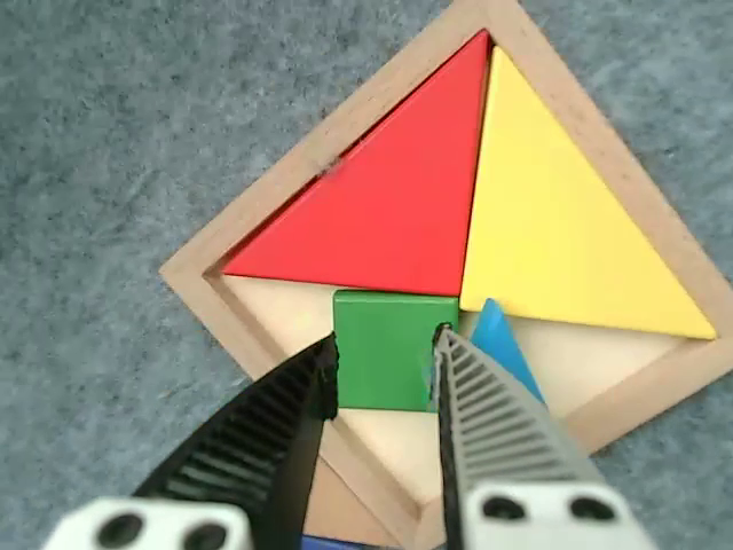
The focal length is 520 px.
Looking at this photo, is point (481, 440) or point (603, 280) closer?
point (481, 440)

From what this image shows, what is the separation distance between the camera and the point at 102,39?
149mm

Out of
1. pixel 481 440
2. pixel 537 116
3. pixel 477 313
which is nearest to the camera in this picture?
pixel 481 440

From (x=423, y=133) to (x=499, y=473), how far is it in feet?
0.279

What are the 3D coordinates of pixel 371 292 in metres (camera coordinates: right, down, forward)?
(0.002, 0.005, 0.146)

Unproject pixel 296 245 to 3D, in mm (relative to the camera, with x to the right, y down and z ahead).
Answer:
(-19, -8, 144)

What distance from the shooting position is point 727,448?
0.498 ft

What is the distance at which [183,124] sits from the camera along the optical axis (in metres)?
0.151

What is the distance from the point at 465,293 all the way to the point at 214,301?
73 mm

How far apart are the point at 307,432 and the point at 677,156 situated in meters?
0.117

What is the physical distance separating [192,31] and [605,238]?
0.125 meters

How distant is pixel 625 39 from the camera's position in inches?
5.20

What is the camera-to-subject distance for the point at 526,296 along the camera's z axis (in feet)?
0.455

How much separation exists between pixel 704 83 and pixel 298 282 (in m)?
0.118

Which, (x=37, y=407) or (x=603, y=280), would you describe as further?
(x=37, y=407)

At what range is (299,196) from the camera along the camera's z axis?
0.144 m

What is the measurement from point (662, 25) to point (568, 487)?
0.118m

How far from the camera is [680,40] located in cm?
13.0

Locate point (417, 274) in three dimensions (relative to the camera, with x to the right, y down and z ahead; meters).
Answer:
(0.014, 0.000, 0.141)

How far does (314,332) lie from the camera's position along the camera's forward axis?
158mm

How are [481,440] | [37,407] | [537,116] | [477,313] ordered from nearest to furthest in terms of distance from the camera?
1. [481,440]
2. [537,116]
3. [477,313]
4. [37,407]

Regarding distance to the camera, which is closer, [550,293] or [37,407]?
[550,293]

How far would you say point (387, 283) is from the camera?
0.467ft
